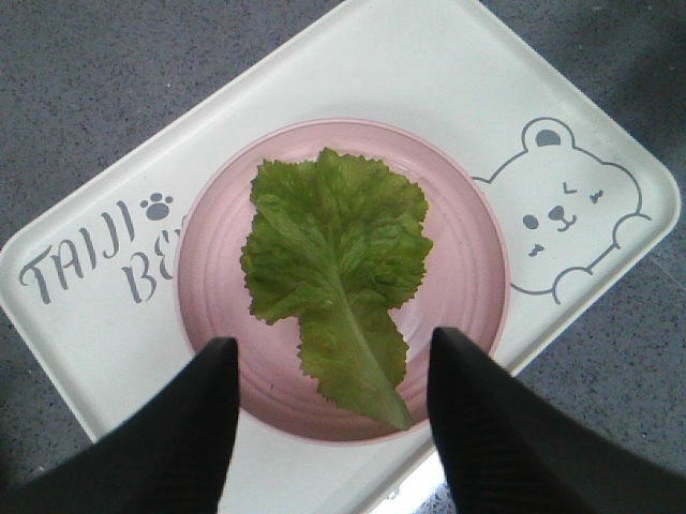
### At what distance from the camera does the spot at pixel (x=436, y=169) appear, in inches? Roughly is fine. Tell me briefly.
The z-distance from the camera to the spot at pixel (x=436, y=169) is 13 inches.

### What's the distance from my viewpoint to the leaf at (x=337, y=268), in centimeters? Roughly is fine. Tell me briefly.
From the lens, the leaf at (x=337, y=268) is about 31 centimeters away.

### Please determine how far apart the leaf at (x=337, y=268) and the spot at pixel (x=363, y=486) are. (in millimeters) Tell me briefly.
The leaf at (x=337, y=268) and the spot at pixel (x=363, y=486) sit about 123 millimeters from each other.

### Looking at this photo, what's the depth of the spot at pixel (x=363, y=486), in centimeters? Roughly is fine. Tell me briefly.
Relative to the camera, the spot at pixel (x=363, y=486) sits at a depth of 30 centimeters.

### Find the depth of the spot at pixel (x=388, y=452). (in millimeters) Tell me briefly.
The spot at pixel (x=388, y=452) is at a depth of 306 millimeters.

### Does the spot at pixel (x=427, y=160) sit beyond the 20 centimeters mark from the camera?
yes

